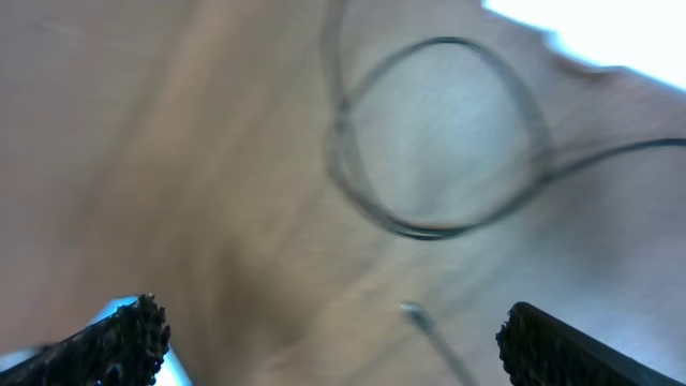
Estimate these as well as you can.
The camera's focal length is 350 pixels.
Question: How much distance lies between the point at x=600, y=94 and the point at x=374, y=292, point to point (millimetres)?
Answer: The distance is about 266 millimetres.

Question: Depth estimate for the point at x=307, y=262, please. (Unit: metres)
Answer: Close to 0.397 metres.

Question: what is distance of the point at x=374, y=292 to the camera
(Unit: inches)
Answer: Maybe 14.5 inches.

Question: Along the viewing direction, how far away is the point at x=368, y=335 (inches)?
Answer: Estimated at 14.8 inches.

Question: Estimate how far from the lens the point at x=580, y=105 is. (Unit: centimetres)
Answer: Approximately 27.4 centimetres.

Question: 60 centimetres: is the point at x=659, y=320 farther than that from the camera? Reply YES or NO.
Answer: NO

